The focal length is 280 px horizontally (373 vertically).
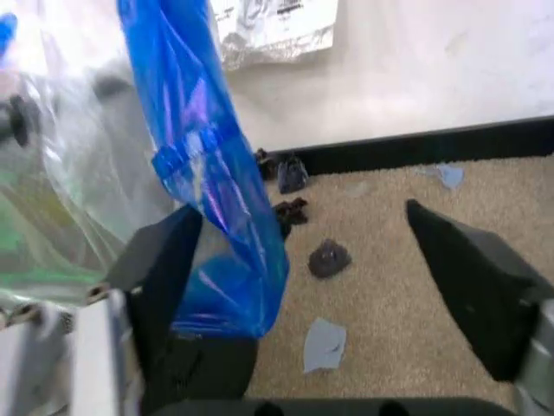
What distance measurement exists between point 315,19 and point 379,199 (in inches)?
10.00

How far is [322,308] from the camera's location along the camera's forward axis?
1.257 ft

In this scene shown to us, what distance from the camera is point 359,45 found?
1.593ft

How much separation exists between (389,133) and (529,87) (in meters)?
0.211

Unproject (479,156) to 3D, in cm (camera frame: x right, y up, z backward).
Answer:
(37.0, 7.1, -50.5)

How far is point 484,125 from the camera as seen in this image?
48.6 centimetres

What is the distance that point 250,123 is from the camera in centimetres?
60.3

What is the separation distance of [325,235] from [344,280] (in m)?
0.087

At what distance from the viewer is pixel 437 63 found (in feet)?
1.518

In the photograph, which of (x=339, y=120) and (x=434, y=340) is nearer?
(x=434, y=340)

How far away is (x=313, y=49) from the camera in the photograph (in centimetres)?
43.9

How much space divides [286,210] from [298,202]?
25mm

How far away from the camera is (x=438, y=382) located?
287 mm

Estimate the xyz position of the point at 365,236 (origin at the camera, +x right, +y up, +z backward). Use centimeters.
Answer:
(14.7, -3.4, -45.5)

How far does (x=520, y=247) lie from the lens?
0.370m

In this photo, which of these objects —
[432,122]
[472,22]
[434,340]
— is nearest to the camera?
[434,340]

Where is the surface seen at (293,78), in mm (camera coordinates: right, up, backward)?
(36, 188, -541)

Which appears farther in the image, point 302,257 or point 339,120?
point 339,120

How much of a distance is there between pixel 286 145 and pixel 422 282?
1.117 ft

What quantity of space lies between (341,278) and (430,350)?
132mm

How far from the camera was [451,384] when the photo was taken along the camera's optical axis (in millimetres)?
283

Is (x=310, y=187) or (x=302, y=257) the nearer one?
(x=302, y=257)

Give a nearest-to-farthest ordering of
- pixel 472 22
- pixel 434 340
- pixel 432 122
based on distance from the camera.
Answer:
pixel 434 340 → pixel 472 22 → pixel 432 122
